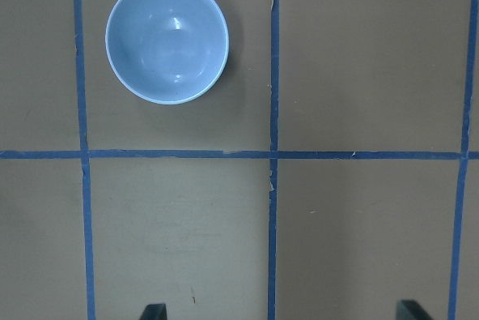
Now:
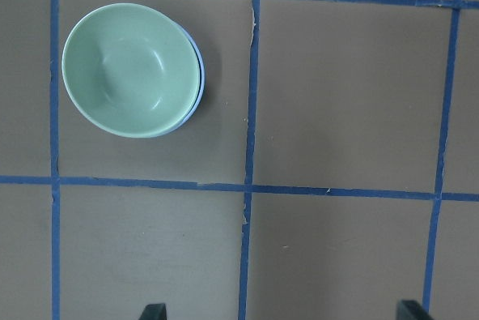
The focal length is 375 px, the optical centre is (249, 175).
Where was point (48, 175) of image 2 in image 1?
[78, 149]
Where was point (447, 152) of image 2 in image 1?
[472, 111]
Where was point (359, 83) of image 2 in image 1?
[382, 44]
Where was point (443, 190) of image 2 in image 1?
[470, 149]
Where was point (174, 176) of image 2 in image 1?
[200, 145]
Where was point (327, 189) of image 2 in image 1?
[352, 153]
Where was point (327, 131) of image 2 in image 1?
[351, 94]
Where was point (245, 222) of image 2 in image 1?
[272, 188]
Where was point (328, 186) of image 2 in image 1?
[353, 150]
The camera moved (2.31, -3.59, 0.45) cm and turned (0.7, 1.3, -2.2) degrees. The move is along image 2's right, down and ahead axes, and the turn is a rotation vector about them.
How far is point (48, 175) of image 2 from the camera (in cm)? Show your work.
Match in image 1: (78, 149)
Lens distortion: small
With the camera's turn undone = (78, 149) rotated by (-0.7, -1.3, 2.2) degrees = (69, 147)
Shift in y = 147 - 175 = -28 px
Pixels from centre = 147 - 175 = -28 px
Depth = (focal length * move down - pixels from centre * move ahead) / shift = (375 * (-3.59) - (-28) * 0.45) / (-28) = (-1346.25 - (-12.6)) / (-28) = -1333.65 / (-28) = 47.6 cm
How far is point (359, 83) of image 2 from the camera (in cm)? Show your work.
Match in image 1: (382, 44)
Lens distortion: small
With the camera's turn undone = (382, 44) rotated by (-0.7, -1.3, 2.2) degrees = (377, 55)
Shift in y = 55 - 83 = -28 px
Pixels from centre = 55 - 175 = -120 px
Depth = (focal length * move down - pixels from centre * move ahead) / shift = (375 * (-3.59) - (-120) * 0.45) / (-28) = (-1346.25 - (-54)) / (-28) = -1292.25 / (-28) = 46.2 cm
